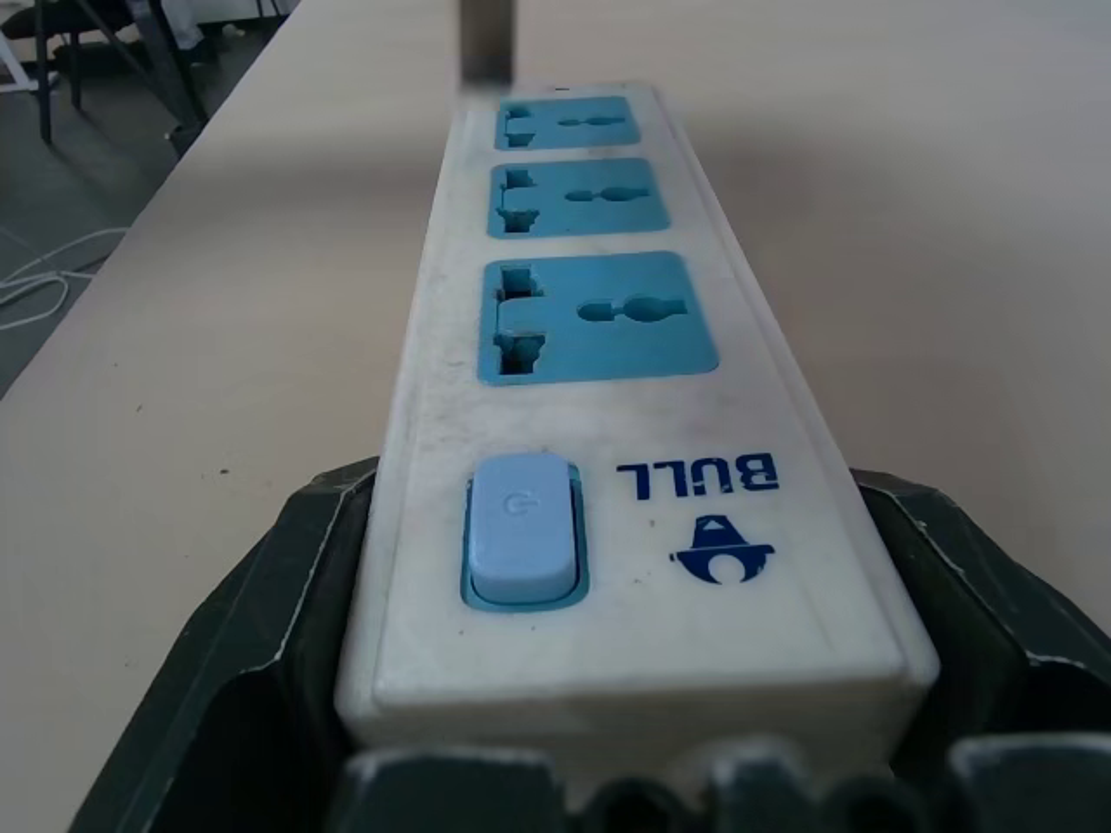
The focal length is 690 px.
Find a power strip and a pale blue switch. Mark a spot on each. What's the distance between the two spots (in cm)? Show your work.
Power strip: at (627, 571), depth ≈ 6.7 cm
Pale blue switch: at (523, 516), depth ≈ 6.9 cm
Difference in the image plane ≈ 1.1 cm
Depth difference = 6.9 − 6.7 = 0.2 cm
Distance = √(difference in the image plane² + depth difference²) = √(1.1² + 0.2²) = 1.1 cm
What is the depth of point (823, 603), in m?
0.064
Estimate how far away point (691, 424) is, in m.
0.080
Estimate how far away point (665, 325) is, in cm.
9.7
